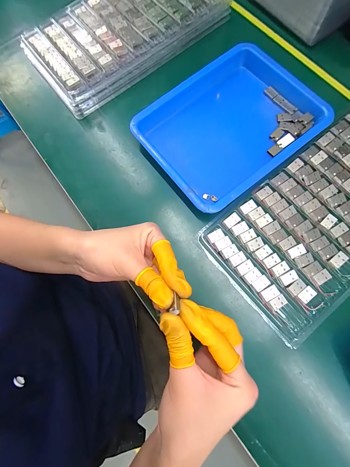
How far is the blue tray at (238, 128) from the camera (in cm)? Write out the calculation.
Opposite edges: (166, 174), (293, 76)
Real size ~ 21.9 cm
Size in the image = sqrt((293 - 166)**2 + (174 - 76)**2) = 160 px
Focal length ~ 220 px
Depth = focal length * real size / size in the image = 220 * 21.9 / 160 = 30.1 cm
